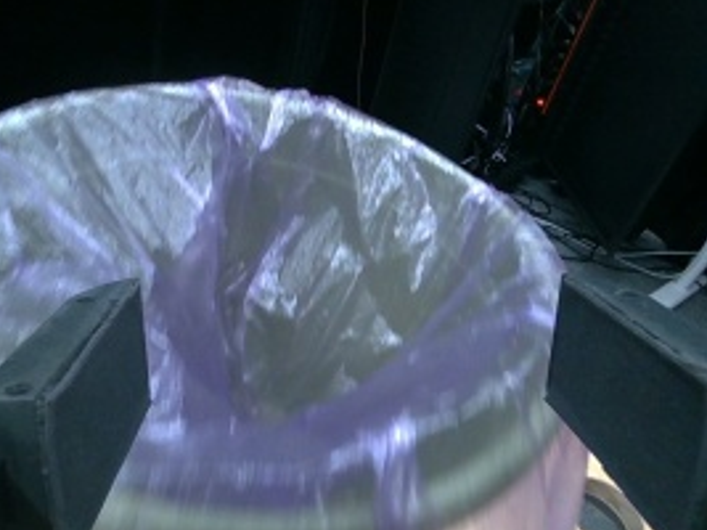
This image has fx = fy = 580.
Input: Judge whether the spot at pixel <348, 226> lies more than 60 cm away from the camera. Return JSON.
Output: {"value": false}
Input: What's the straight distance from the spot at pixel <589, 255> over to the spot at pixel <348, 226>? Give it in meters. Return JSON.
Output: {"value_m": 1.797}
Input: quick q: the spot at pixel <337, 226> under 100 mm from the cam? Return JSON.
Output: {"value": false}
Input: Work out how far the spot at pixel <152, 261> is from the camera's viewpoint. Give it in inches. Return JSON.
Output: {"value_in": 8.8}
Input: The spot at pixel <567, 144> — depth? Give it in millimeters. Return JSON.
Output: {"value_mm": 1965}
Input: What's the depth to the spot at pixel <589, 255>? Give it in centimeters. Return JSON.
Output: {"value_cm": 189.7}
